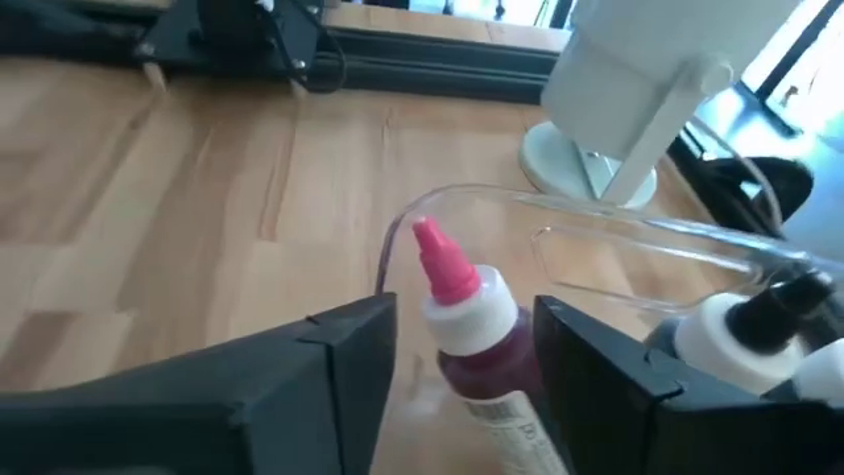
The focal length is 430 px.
Q1. Where in the image do you see a dark white-necked bottle, and how far from the camera (in inches)?
A1. (758, 317), 4 inches

